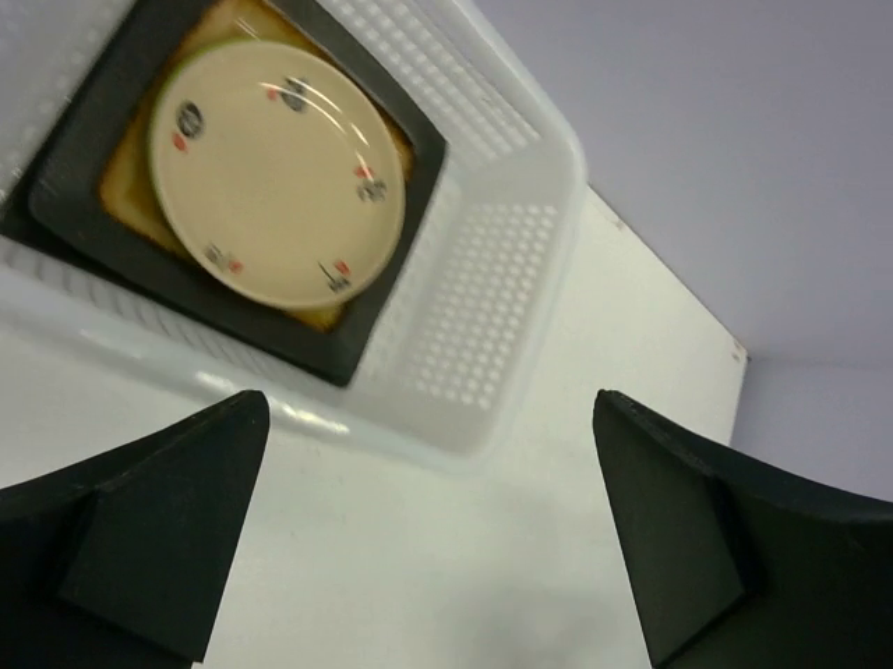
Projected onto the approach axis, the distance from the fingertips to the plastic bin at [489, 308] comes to 19cm.
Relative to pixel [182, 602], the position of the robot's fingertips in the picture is higher.
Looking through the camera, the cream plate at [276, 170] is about 31cm away.
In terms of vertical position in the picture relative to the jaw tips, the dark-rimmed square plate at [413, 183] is further up.
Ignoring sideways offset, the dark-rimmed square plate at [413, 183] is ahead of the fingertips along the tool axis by 25cm.
